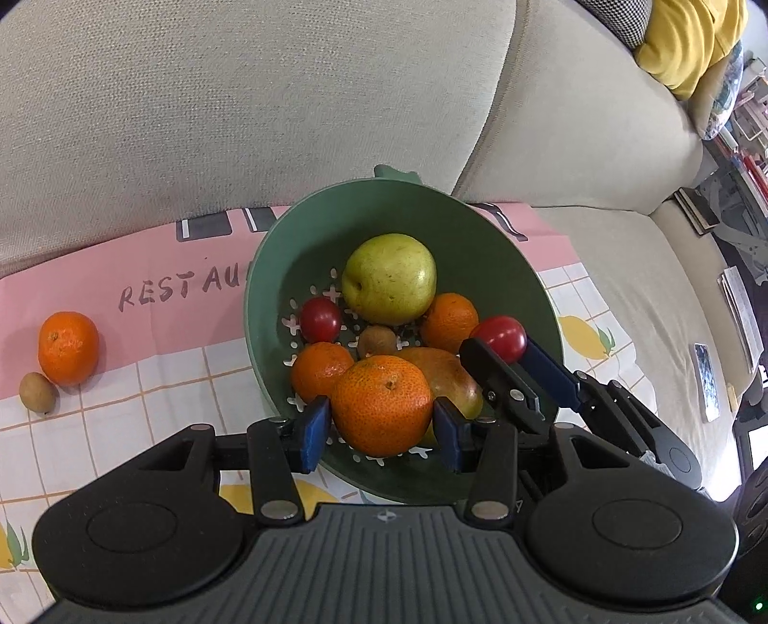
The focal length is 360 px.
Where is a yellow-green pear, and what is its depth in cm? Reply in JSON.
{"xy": [390, 277], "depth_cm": 22.1}
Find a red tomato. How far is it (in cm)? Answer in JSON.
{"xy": [320, 318], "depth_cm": 22.5}
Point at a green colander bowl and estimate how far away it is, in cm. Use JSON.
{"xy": [287, 268], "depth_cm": 21.1}
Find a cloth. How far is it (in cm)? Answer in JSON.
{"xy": [168, 384], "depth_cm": 19.1}
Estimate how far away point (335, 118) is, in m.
0.254
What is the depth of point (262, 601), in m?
0.038
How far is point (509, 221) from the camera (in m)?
0.398
